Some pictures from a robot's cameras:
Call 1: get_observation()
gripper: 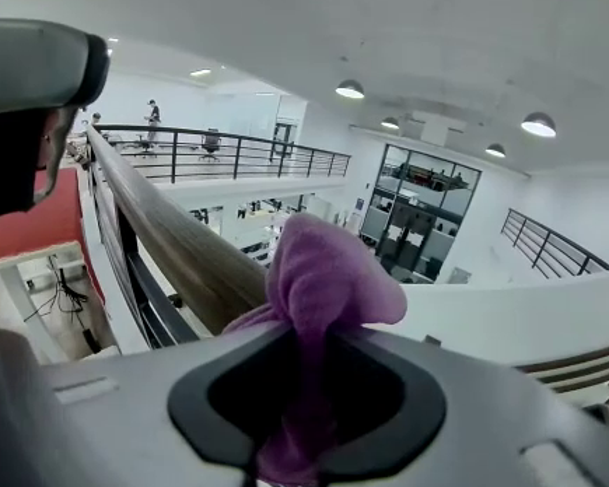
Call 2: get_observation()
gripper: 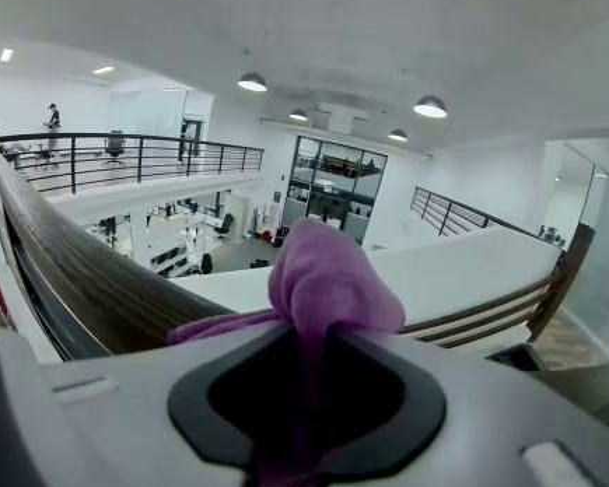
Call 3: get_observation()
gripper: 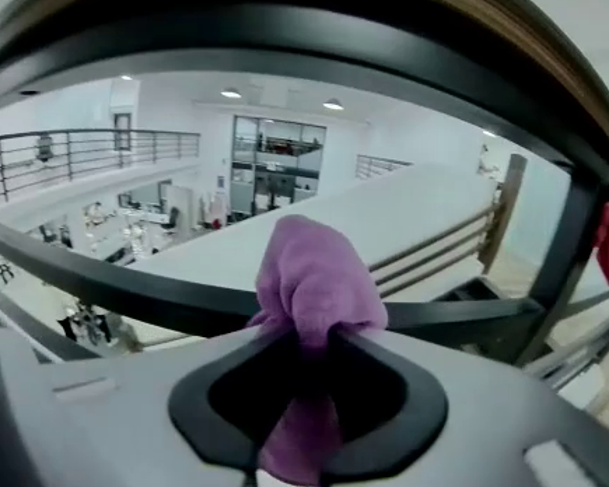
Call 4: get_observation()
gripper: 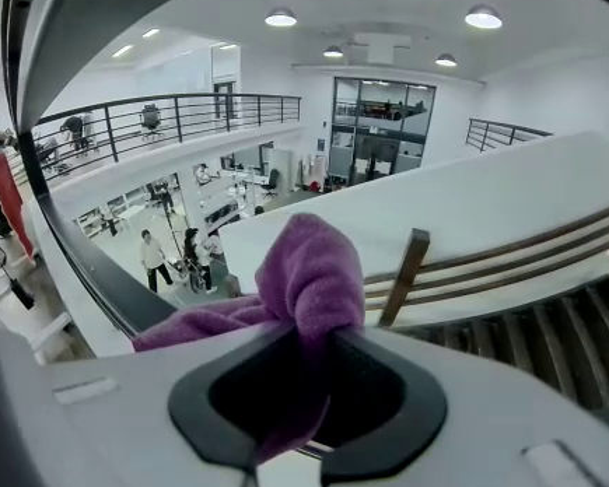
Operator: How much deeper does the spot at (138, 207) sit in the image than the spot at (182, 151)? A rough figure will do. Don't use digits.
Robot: three hundred twenty-eight centimetres
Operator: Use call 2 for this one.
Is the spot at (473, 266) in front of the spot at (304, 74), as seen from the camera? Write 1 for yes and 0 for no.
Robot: 1
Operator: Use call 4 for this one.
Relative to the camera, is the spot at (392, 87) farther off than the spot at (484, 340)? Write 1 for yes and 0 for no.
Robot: 1
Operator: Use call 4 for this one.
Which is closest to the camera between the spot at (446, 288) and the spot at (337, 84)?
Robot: the spot at (446, 288)
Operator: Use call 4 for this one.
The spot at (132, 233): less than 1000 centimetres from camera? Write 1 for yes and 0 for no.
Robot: 1
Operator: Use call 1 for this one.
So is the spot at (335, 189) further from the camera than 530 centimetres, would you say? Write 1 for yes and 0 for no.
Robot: 1
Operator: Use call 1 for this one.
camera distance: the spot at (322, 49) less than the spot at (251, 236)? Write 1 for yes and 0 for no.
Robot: 1
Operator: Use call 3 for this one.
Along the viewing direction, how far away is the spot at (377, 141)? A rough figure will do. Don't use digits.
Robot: five hundred thirty-nine centimetres
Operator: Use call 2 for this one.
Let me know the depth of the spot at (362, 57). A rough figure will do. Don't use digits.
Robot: three hundred nine centimetres
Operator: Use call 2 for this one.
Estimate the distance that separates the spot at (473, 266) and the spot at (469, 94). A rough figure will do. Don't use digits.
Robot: four hundred one centimetres
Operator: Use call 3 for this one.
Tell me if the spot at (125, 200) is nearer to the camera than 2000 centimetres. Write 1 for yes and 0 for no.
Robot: 1
